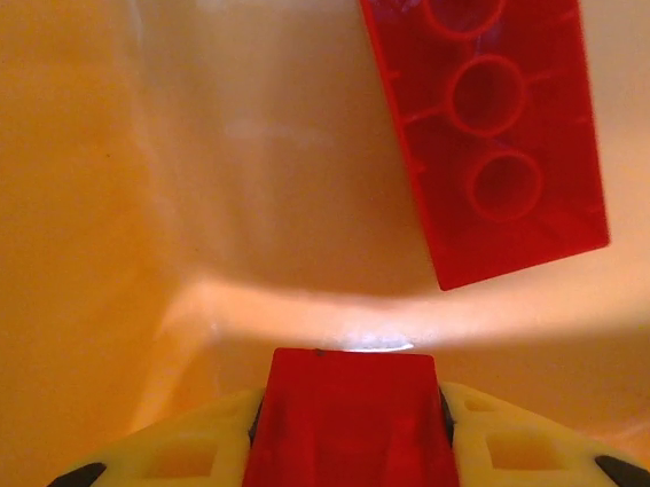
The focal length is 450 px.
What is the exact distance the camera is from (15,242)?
0.07 m

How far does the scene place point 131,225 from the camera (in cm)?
9.5

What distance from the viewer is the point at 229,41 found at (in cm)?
9.3

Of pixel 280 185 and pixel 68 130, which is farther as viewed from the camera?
pixel 280 185

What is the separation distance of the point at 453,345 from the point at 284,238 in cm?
5.1

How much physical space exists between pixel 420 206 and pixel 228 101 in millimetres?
48

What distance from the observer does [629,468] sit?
0.188 ft

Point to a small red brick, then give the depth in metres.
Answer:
(352,470), 0.067 metres

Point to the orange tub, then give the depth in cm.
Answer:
(107, 201), 8.9 cm

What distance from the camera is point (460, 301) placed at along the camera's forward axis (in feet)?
0.36

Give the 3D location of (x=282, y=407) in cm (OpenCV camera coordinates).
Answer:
(-0.7, 2.8, 7.6)

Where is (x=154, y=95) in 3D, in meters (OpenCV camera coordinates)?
(-0.036, -0.031, 0.095)

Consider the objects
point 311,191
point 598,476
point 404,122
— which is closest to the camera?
point 598,476

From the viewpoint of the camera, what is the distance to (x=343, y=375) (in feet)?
0.27

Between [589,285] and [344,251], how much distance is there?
60mm

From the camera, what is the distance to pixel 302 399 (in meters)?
0.08

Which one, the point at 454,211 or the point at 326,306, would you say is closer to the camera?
the point at 454,211

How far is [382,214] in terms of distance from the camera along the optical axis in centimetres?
10.4
